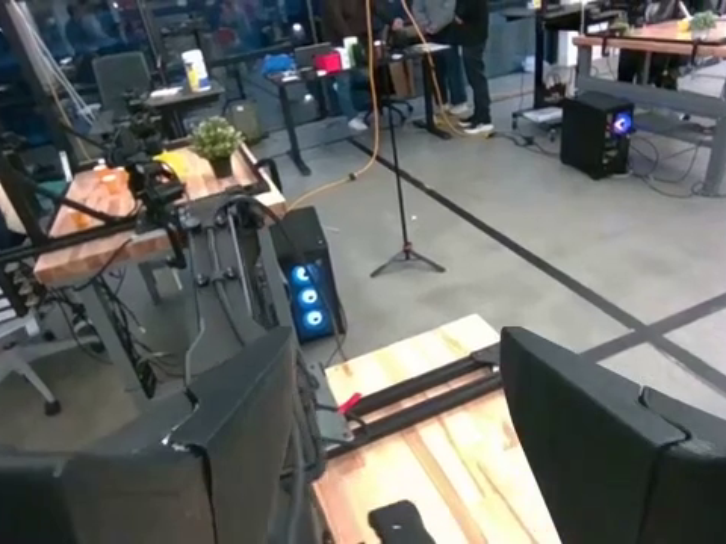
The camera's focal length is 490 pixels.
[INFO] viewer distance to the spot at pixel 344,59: 3.90 m
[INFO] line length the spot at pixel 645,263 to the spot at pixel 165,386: 2.33 m
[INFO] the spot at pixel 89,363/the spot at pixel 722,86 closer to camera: the spot at pixel 89,363
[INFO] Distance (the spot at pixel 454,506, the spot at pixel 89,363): 2.27 m
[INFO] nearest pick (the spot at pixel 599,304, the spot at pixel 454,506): the spot at pixel 454,506
